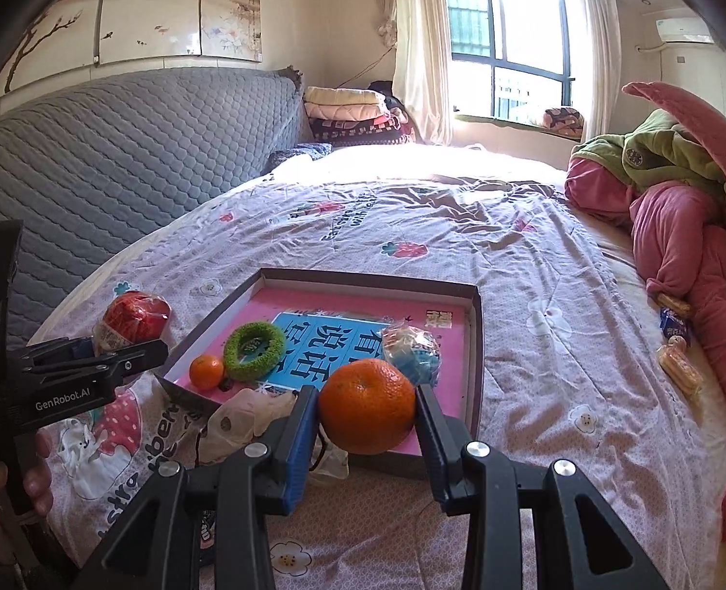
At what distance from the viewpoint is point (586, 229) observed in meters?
0.56

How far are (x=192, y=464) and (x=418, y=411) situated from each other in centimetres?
21.5

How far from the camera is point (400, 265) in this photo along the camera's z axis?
0.45 m

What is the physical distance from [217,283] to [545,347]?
454mm

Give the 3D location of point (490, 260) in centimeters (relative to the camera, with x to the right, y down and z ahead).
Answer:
(20.5, -5.8, 44.9)

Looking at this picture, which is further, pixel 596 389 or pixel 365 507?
pixel 596 389

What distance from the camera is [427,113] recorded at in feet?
7.10

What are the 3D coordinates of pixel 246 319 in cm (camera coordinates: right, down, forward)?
(-15.1, 3.0, 36.3)

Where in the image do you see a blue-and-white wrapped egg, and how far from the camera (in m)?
(415, 351), 0.223 m

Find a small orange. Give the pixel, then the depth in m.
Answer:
[206,371], 0.252 m

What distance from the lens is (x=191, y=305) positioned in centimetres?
38.6

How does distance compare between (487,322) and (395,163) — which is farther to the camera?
(395,163)

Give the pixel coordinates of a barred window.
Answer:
(507,50)

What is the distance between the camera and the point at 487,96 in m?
2.56

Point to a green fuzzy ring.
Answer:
(254,346)

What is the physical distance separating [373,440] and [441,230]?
0.51 meters

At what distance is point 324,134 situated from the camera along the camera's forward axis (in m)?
1.75

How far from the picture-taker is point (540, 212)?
23.72 inches

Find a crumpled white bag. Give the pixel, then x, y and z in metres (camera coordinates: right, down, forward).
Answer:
[245, 419], at (-0.071, 0.074, 0.158)

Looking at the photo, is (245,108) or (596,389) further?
(245,108)

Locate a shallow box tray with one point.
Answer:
[478,346]

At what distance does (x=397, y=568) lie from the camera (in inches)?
5.05

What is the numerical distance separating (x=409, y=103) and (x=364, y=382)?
8.702 ft
